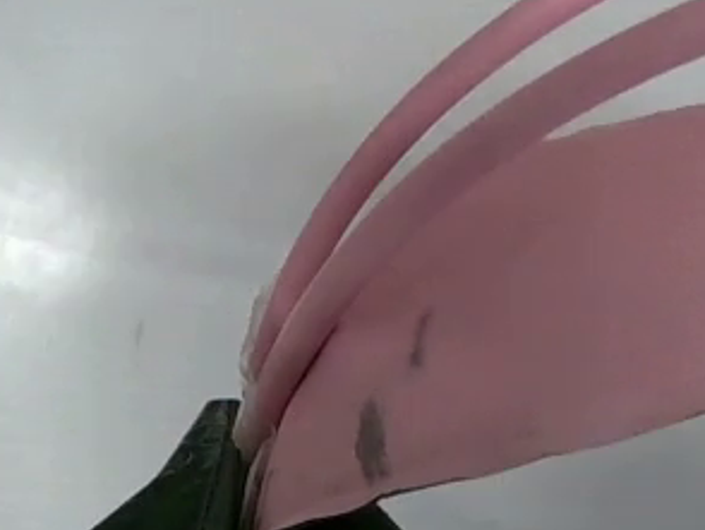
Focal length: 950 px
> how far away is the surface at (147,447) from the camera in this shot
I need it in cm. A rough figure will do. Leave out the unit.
32
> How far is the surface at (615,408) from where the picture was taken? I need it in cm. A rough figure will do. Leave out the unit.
9
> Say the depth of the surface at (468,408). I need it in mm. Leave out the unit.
97
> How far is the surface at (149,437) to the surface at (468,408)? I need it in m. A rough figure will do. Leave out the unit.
0.25
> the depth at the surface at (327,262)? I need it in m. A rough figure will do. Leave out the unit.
0.11
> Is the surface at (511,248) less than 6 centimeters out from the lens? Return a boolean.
False
